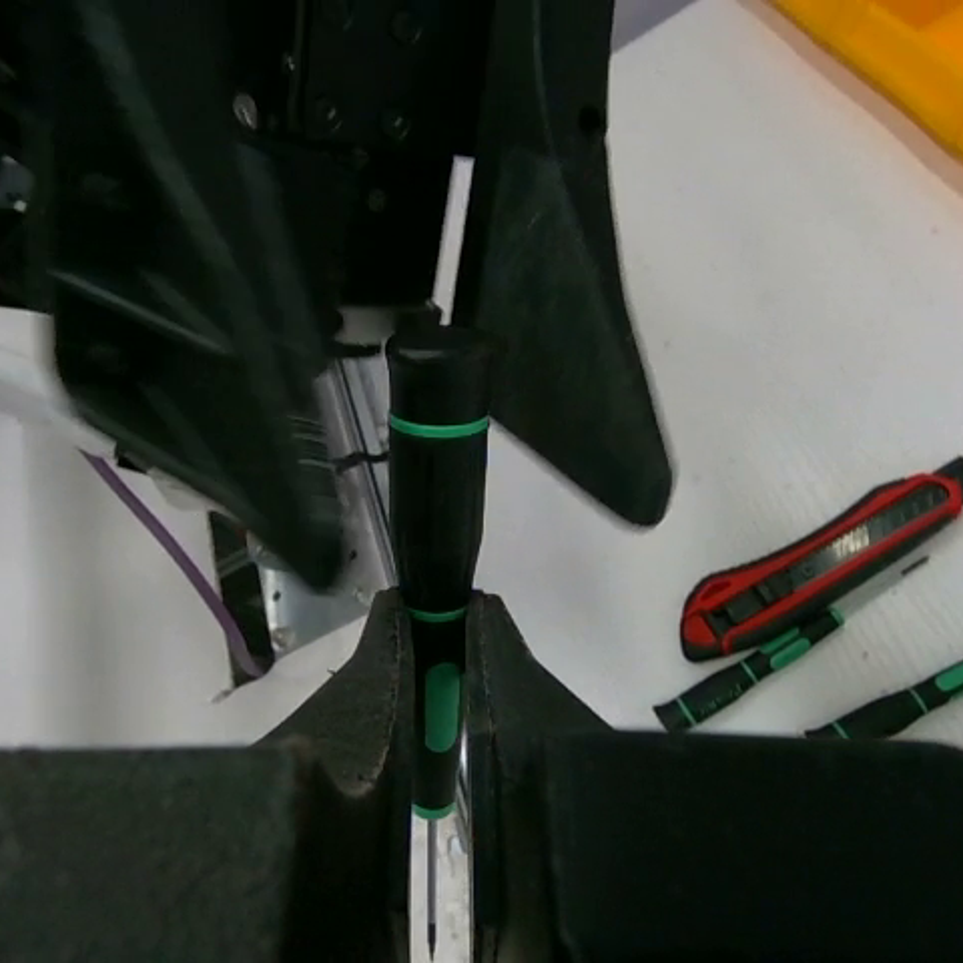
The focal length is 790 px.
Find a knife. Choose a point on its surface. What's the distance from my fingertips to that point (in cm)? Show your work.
Where the fingertips would meet: at (438, 611), depth ≈ 14.9 cm
Knife: at (831, 560), depth ≈ 36.7 cm
Forward = object depth − fingertip depth = 36.7 − 14.9 = 21.8 cm
Right of the fingertips ≈ 18.1 cm
Down from the fingertips ≈ 1.1 cm
Distance = √(forward² + right² + down²) = √(21.8² + 18.1² + 1.1²) = 28.4 cm
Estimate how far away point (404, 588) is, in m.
0.130
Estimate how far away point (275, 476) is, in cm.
10.8
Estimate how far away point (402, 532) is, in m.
0.121
